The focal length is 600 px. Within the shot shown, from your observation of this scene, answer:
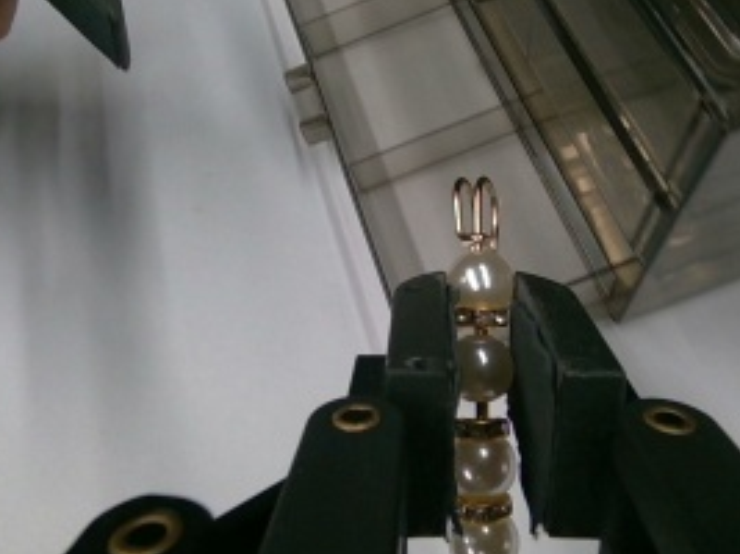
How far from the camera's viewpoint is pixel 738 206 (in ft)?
0.434

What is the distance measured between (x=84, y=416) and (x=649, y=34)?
0.682 ft

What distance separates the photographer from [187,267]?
232mm

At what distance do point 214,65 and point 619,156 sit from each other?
0.191m

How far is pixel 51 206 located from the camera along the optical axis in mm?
257

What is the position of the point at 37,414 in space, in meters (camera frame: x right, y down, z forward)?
(-0.116, 0.048, 0.220)

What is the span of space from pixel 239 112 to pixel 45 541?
17.2 centimetres

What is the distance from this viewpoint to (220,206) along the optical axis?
241 mm

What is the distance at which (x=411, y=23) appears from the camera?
258mm

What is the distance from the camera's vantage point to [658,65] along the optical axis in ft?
0.384

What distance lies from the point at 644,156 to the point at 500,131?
9.7 centimetres

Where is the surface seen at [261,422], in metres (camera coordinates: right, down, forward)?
(-0.035, 0.048, 0.202)

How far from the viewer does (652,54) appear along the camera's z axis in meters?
0.117

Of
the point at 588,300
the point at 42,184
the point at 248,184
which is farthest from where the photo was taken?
the point at 42,184

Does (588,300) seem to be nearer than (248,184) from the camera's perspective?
Yes

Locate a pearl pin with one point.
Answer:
[480,403]

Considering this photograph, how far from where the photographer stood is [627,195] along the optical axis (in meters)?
0.151

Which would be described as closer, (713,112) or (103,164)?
(713,112)
